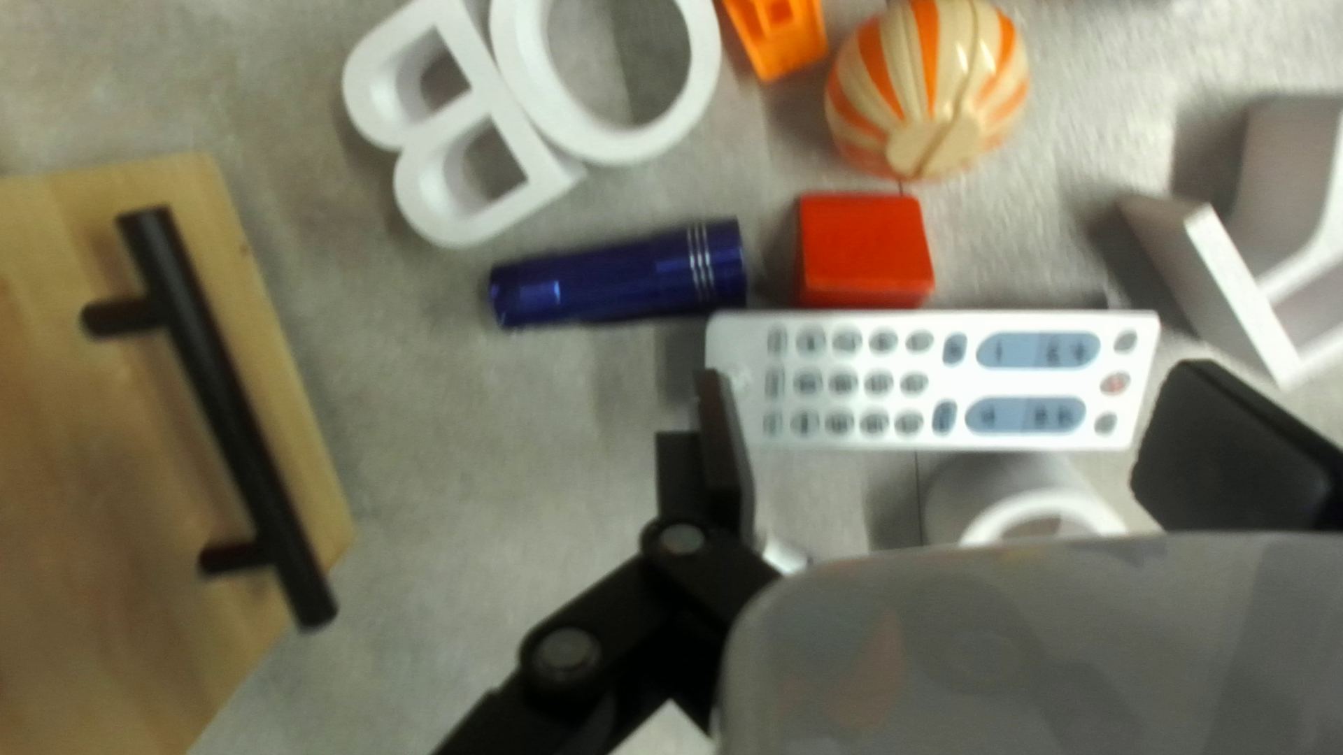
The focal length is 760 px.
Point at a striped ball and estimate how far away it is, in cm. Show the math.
Position in the image: (930, 77)
Edges: (826, 89), (1027, 89)
Size in the image = 1027 - 826 = 201 px
True size ~ 5.8 cm
Distance from the camera = focal length * true size / size in the image = 760 * 5.8 / 201 = 21.9 cm
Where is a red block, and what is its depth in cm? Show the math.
Position in the image: (864, 265)
Edges: (799, 251), (928, 251)
Size in the image = 928 - 799 = 129 px
True size ~ 4.0 cm
Distance from the camera = focal length * true size / size in the image = 760 * 4.0 / 129 = 23.6 cm
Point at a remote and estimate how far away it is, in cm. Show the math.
Position in the image: (916, 378)
Edges: (933, 310), (933, 449)
Size in the image = 449 - 310 = 139 px
True size ~ 4.9 cm
Distance from the camera = focal length * true size / size in the image = 760 * 4.9 / 139 = 26.8 cm
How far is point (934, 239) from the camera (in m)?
0.265
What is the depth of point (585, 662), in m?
0.093
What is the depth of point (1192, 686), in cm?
6.7
